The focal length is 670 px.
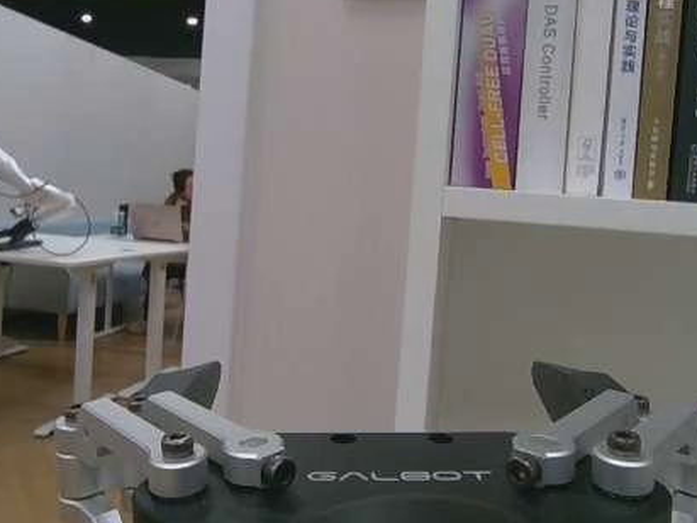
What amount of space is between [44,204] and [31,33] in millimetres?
2359

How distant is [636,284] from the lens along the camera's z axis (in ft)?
1.952

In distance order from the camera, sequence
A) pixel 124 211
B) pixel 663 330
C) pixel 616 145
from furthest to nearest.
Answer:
1. pixel 124 211
2. pixel 663 330
3. pixel 616 145

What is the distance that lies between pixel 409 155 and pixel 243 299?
0.221m

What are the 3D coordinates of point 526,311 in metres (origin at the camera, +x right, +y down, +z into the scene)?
(0.162, 0.045, 0.615)

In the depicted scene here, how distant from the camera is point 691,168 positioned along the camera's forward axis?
40.8 centimetres

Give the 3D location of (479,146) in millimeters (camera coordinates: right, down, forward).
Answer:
(86, -76, 438)

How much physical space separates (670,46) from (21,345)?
13.778ft

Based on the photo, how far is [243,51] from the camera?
2.110 ft

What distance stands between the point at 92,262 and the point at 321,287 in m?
2.390

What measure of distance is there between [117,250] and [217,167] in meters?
2.835

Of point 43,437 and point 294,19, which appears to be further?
point 43,437

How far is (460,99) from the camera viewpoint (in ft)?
1.434

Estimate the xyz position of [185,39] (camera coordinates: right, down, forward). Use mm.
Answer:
(-1553, -2103, 6152)

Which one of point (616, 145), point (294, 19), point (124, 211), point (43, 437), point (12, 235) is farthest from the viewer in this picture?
point (124, 211)

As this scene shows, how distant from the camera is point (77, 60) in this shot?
4798mm

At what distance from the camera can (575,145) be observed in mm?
421

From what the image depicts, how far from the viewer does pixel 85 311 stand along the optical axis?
2.821m

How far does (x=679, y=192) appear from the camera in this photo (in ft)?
1.349

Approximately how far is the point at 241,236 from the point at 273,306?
7.7 cm

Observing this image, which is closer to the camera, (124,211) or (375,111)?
(375,111)

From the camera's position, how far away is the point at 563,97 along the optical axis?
42.3 cm

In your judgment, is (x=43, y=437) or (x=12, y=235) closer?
(x=43, y=437)
